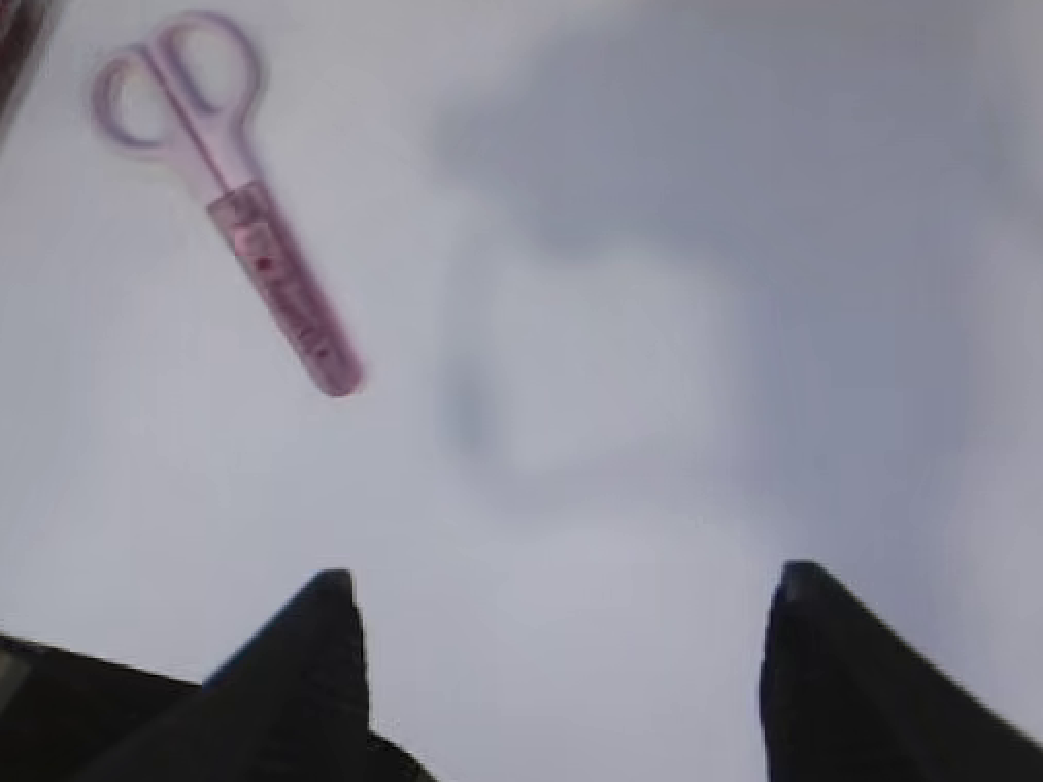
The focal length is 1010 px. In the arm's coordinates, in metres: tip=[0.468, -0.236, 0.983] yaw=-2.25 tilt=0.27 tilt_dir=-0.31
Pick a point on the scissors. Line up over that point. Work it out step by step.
Scissors: at (200, 143)
Going straight down, the gripper lands at: (610, 360)
Gap right in the picture: about -0.123 m
Gap up in the picture: about 0.064 m
Picture right, in the arm's axes = (cos(yaw), sin(yaw)) = (cos(-2.25), sin(-2.25)) = (-0.628, -0.778)
Picture up, in the arm's axes = (-sin(yaw), cos(yaw)) = (0.778, -0.628)
Move = gap right * picture right + gap up * picture up = -0.123 * (-0.628, -0.778) + 0.064 * (0.778, -0.628) = (0.127, 0.056) m
Target = tip + move = (0.468, -0.236) + (0.127, 0.056) = (0.595, -0.180) m
Length of the move = sqrt(0.127^2 + 0.056^2) = 0.139 m
Lined up to begin with (within 0.02 m)? 0.139 >= 0.02, so no
